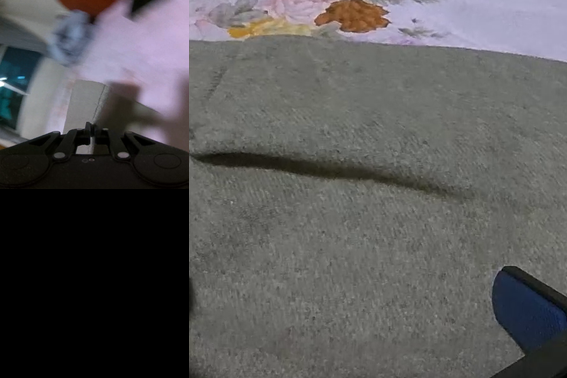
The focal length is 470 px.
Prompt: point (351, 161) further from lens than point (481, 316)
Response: Yes.

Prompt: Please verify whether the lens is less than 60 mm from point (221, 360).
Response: No.

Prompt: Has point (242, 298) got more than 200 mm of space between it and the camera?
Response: No.

